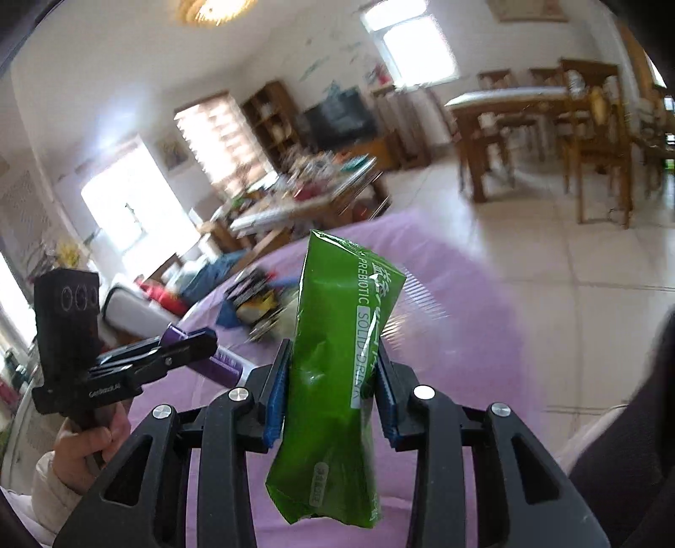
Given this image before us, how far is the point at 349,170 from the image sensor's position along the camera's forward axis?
2005 millimetres

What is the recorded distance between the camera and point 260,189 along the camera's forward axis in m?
3.097

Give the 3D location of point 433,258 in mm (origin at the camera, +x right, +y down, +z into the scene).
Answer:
(123, -29, 294)

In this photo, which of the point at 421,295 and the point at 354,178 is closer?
the point at 421,295

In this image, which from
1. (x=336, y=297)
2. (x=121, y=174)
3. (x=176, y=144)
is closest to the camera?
(x=336, y=297)

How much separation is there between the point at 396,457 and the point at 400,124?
340.8 cm

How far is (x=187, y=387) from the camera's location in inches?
12.20

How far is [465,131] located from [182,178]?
3346mm

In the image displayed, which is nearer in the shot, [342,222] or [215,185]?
[342,222]

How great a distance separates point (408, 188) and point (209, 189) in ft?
8.764

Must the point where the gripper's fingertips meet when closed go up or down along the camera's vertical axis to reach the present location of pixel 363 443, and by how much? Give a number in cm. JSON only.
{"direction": "down", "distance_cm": 2.3}

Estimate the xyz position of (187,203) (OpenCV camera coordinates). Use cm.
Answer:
(-192.8, -106.7, 301.7)

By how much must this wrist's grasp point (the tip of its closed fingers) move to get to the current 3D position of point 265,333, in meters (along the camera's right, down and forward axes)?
(-0.085, 0.029, 0.194)

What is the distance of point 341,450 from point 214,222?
10.227 feet

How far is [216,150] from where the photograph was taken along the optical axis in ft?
10.744

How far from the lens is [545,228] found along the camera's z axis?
1134 millimetres

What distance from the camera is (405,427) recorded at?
0.219 feet

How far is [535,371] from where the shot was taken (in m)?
0.137

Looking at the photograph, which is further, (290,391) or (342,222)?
(342,222)

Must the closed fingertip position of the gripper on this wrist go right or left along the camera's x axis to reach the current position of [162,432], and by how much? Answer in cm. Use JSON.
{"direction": "left", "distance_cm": 5.1}

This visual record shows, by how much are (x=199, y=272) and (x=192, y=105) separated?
3.537 meters

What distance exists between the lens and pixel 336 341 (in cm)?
9.7

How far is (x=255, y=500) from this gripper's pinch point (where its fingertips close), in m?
0.156

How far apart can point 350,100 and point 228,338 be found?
11.424 ft

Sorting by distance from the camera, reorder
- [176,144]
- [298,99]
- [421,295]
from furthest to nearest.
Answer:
[298,99] > [176,144] > [421,295]

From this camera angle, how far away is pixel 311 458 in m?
0.081

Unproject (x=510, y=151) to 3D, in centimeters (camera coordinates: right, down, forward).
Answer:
(200.6, -146.3, 211.4)
